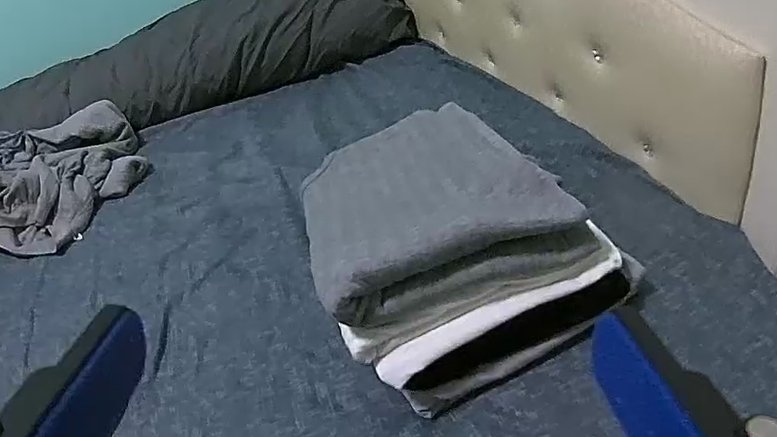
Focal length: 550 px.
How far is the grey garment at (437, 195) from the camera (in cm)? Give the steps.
Actual size ≈ 21.8 cm
Edges: (310, 256), (523, 155)
Size in pixels = √((523 - 310)² + (256 - 155)²) = 236 px
Depth = focal length × actual size / size in pixels = 550 × 21.8 / 236 = 50.8 cm
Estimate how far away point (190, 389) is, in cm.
53.5
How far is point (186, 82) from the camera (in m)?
1.131
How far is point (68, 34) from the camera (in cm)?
130.6
